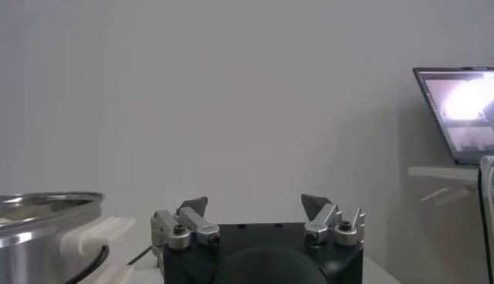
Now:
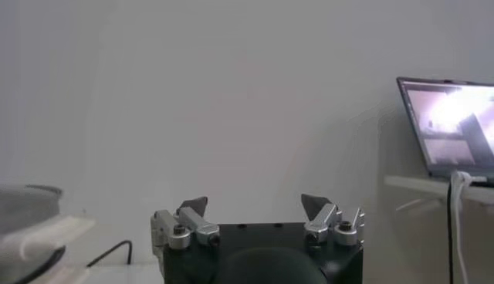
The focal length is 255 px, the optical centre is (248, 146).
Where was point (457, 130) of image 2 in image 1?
[480, 117]
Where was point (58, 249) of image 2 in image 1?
[104, 247]
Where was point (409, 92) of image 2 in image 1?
[427, 81]
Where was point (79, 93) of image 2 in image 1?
[103, 104]
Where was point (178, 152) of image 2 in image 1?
[200, 155]
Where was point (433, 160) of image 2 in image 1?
[458, 148]
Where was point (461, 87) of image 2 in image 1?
[481, 73]
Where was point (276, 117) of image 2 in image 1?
[294, 115]
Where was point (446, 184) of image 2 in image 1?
[475, 170]
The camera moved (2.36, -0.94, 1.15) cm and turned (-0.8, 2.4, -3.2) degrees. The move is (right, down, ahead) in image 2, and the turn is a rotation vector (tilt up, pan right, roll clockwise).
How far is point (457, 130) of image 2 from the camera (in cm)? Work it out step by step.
Match in image 1: (480, 117)
Lens distortion: small
Without the rotation = (480, 117) rotated by (0.8, -2.4, 3.2) degrees = (463, 127)
Parallax in x = 463 - 457 = 6 px, too small to triangulate
Estimated depth ≈ 57.2 cm
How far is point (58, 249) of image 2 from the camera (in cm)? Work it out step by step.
Match in image 1: (104, 247)
Lens distortion: small
Without the rotation = (104, 247) rotated by (0.8, -2.4, 3.2) degrees = (85, 237)
Parallax in x = 85 - 58 = 27 px
Pixels from centre = 85 - 248 = -163 px
Depth = (focal length · move right - pixels from centre · move ahead) / parallax = (255 · 2.36 - (-163) · 1.15) / 27 = (601.8 - (-187.45)) / 27 = 789.25 / 27 = 29.2 cm
